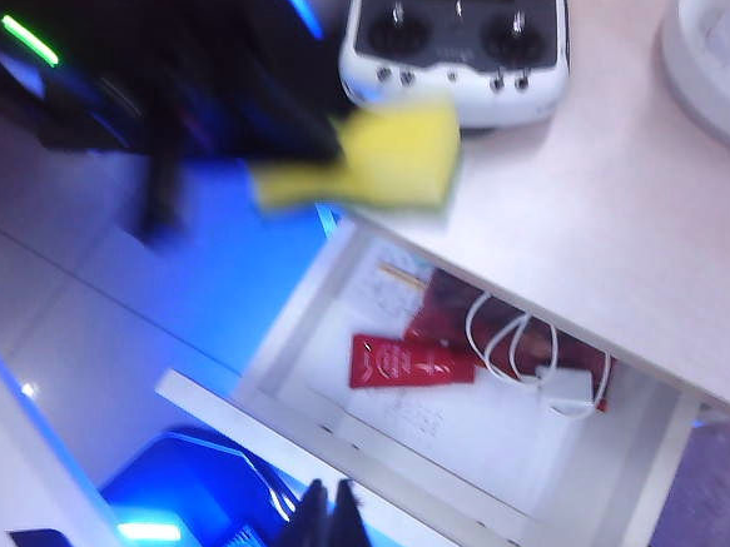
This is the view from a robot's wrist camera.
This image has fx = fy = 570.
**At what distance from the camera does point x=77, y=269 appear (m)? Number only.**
1.266

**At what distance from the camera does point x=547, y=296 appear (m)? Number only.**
0.418

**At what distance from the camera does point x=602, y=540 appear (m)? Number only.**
0.494

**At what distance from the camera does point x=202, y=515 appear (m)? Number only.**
0.977

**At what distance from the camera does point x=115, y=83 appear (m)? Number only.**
0.207

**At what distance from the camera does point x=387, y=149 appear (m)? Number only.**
0.277

